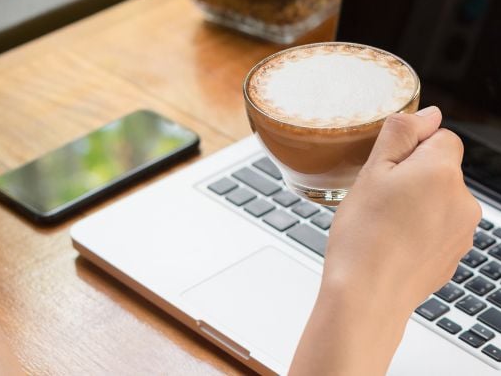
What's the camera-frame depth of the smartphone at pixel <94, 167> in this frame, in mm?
1156 millimetres.
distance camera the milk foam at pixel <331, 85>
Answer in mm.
932 millimetres.
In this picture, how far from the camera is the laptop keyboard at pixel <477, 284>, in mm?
1038 millimetres.
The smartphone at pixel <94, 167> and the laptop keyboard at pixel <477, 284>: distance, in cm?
29.5 centimetres.
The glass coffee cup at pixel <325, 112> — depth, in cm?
91.4 centimetres.
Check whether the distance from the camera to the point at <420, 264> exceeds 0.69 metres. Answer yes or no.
Yes.
